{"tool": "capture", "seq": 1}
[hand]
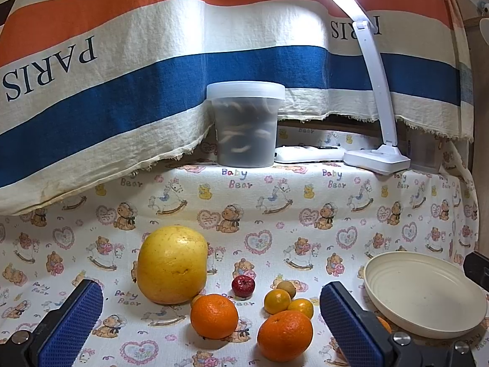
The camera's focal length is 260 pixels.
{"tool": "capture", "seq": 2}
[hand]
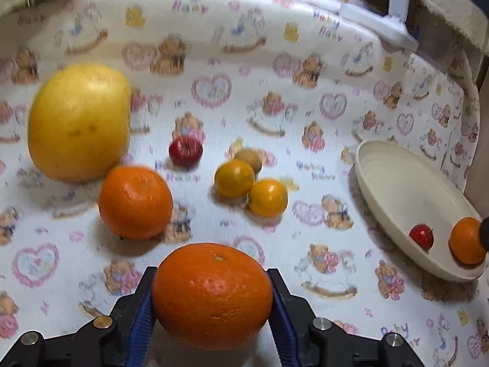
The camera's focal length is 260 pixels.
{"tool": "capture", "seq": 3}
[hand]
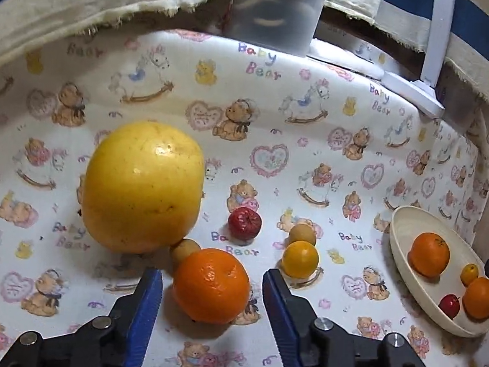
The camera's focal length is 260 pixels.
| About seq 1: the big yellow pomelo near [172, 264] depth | 24 centimetres |
